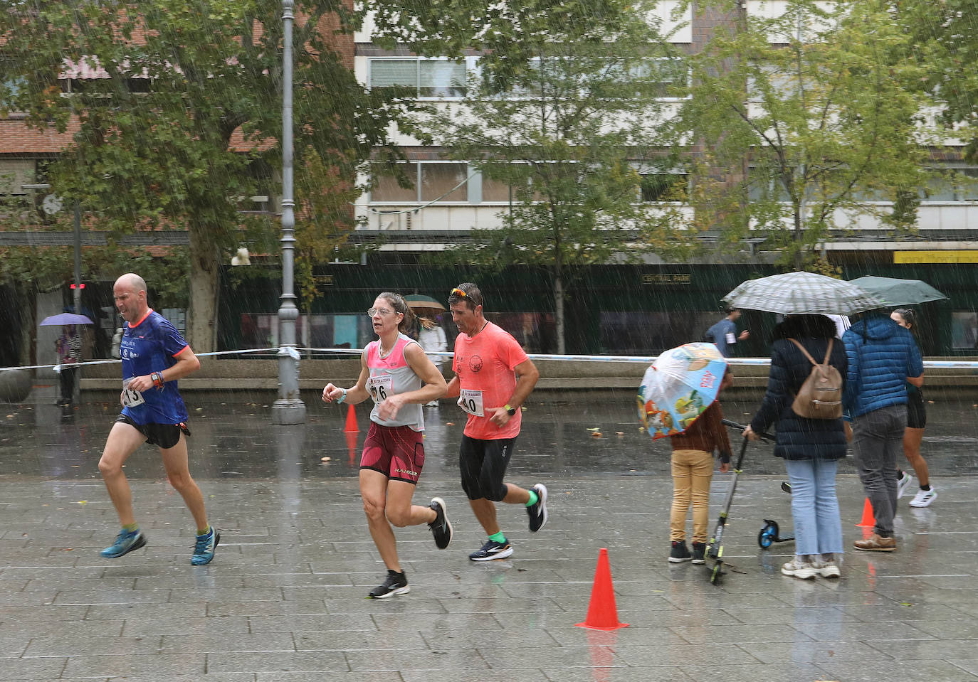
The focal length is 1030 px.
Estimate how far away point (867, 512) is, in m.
7.90
